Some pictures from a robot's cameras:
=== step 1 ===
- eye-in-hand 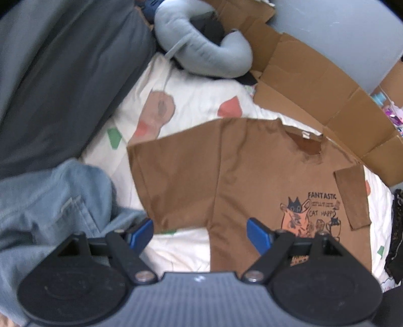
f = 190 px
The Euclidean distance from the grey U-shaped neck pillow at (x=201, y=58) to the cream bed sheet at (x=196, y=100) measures 99 mm.
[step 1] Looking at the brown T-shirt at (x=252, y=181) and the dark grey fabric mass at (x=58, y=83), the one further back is the brown T-shirt.
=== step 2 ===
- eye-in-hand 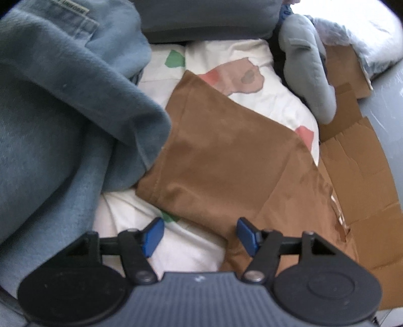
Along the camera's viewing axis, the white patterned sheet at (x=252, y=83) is 272 mm out.
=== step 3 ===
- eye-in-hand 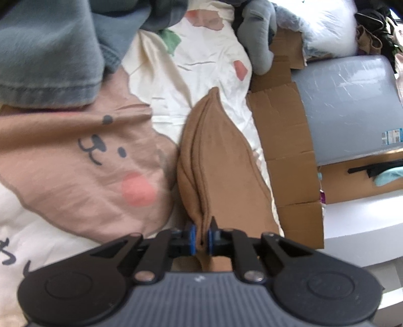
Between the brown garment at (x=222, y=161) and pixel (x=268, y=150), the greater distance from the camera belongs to pixel (x=268, y=150).
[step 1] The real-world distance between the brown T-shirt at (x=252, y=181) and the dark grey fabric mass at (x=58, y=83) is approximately 419 mm.
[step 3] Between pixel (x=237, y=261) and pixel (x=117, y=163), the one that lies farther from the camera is pixel (x=117, y=163).
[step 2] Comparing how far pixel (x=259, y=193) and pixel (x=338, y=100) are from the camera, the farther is pixel (x=338, y=100).
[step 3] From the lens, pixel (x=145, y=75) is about 193 mm away.
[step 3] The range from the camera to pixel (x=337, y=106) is 586 mm.
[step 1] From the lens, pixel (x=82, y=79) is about 251 mm away.
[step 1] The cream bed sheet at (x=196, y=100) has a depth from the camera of 388 mm.
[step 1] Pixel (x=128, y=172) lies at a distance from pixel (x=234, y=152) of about 222 mm.
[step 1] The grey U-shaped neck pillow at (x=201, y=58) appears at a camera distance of 341 mm.
